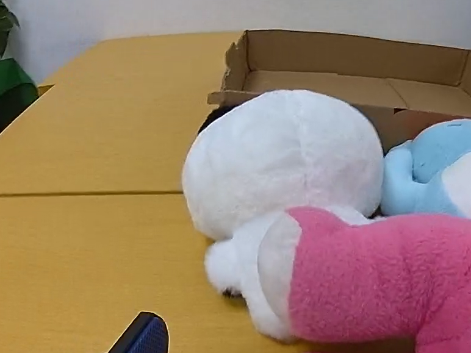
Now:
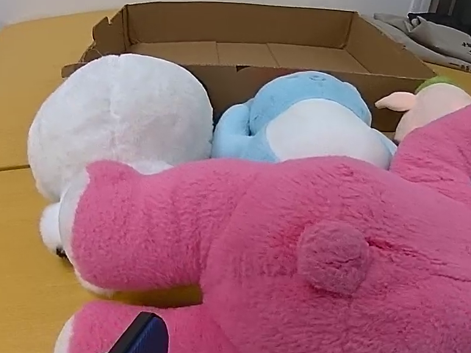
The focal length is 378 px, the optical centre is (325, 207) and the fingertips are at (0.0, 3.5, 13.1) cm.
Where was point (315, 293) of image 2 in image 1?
out of view
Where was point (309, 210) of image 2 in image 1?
out of view
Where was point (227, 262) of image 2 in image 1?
out of view
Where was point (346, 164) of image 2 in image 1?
out of view
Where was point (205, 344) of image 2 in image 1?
out of view
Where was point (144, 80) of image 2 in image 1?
[333, 123]
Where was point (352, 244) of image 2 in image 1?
out of view
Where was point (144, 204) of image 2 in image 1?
[372, 259]
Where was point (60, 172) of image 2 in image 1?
[236, 211]
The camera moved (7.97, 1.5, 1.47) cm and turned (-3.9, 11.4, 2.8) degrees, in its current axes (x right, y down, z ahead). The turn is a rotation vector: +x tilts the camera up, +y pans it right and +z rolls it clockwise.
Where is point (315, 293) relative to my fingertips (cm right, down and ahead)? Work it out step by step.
Same point in image 1: out of view, so can't triangulate
Depth by eye ≈ 13.7 cm
Right of the camera = (x − centre x) × depth / focal length = (315 − 325) × 13.7 / 378 = -0.4 cm
Down from the camera = (y − centre y) × depth / focal length = (293 − 207) × 13.7 / 378 = 3.1 cm
From the fingertips = (right, down, depth) − fingertips = (-0.4, 3.1, 13.7) − (0.0, 3.5, 13.1) = (-0.4, -0.4, 0.6) cm
Between the fingers? maybe
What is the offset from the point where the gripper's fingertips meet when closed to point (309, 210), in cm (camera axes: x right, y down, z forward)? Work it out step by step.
Same point in image 1: out of view, so can't triangulate
Depth by eye ≈ 14.3 cm
Right of the camera = (x − centre x) × depth / focal length = (309 − 325) × 14.3 / 378 = -0.6 cm
Down from the camera = (y − centre y) × depth / focal length = (210 − 207) × 14.3 / 378 = 0.1 cm
From the fingertips = (right, down, depth) − fingertips = (-0.6, 0.1, 14.3) − (0.0, 3.5, 13.1) = (-0.6, -3.4, 1.2) cm
Between the fingers? no
